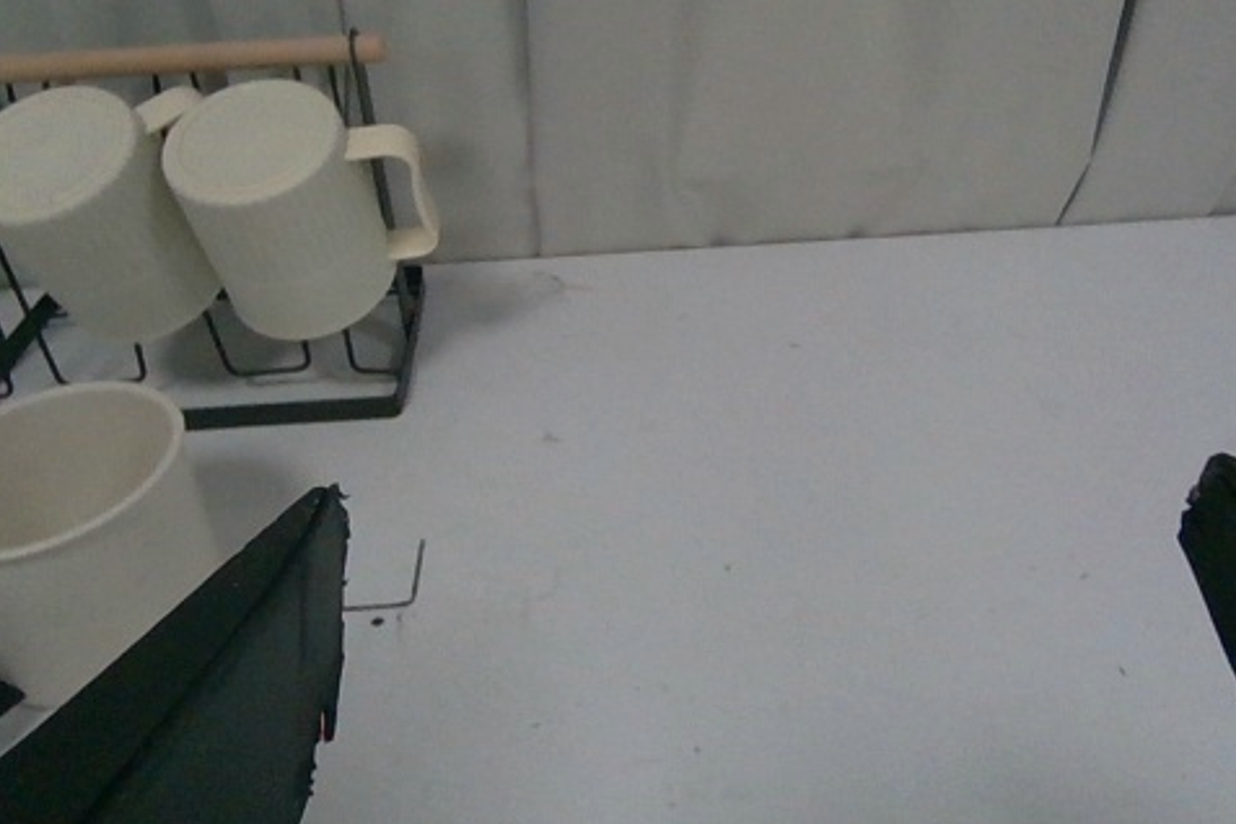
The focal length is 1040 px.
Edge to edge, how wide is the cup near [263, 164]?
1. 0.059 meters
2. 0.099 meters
2
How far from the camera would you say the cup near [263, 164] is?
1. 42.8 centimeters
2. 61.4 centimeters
1
